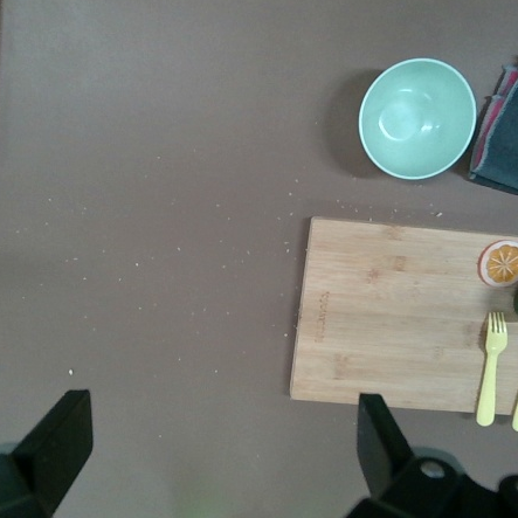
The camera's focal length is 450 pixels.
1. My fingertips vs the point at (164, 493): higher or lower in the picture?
higher
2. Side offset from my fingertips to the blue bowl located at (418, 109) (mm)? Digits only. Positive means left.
-187
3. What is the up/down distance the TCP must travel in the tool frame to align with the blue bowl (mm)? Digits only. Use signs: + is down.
-162
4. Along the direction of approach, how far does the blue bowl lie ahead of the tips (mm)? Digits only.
345
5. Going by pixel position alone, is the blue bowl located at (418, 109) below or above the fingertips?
above
